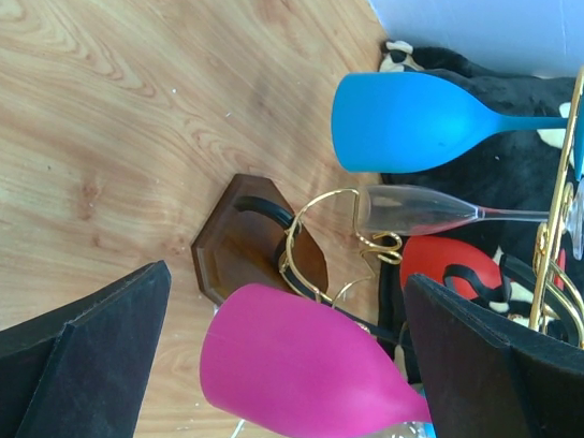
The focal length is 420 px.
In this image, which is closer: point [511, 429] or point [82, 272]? point [511, 429]
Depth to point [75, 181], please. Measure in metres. 0.289
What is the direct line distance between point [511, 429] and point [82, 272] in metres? 0.292
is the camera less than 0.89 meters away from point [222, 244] Yes.
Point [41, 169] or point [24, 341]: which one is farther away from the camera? point [41, 169]
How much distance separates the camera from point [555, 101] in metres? 0.584
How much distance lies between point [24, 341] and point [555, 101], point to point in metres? 0.683
